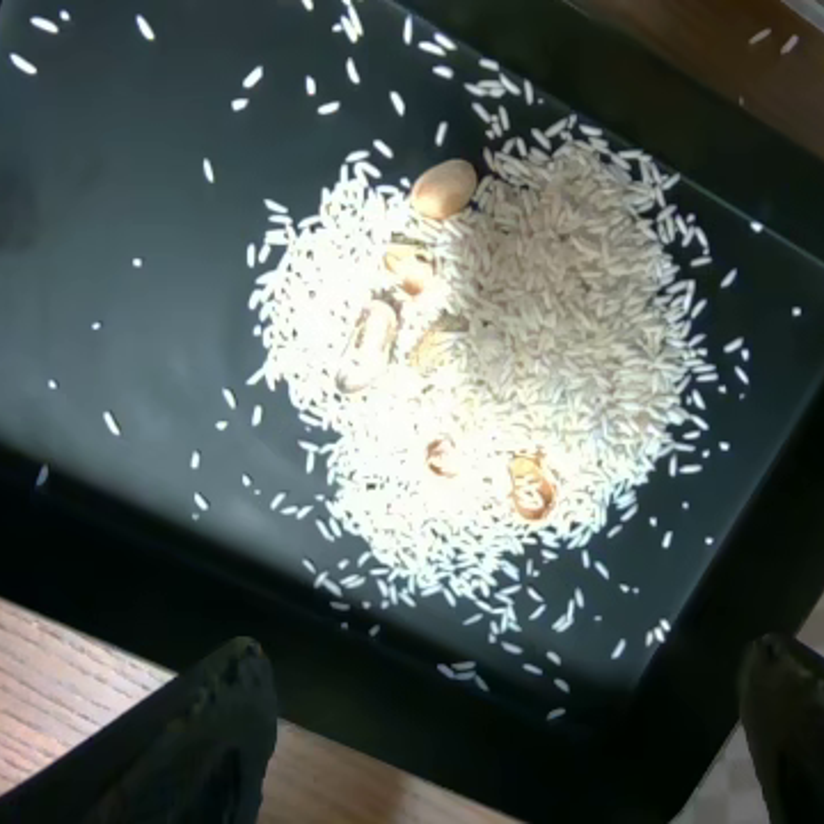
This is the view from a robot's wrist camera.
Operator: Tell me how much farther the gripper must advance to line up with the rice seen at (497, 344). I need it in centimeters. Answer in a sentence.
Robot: To be level with the rice seen at (497, 344), the gripper must still advance 12.9 cm.
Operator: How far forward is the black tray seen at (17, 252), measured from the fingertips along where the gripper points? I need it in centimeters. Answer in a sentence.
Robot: Counting only the direction the gripper points, the black tray seen at (17, 252) is ahead of the jaw tips by 12.8 cm.
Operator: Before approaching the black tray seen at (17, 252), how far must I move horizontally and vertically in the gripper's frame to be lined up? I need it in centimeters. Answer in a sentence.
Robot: In the tool frame, pointing the fingers straight at the black tray seen at (17, 252) calls for a shift of 13.2 cm to the left and 2.3 cm up.
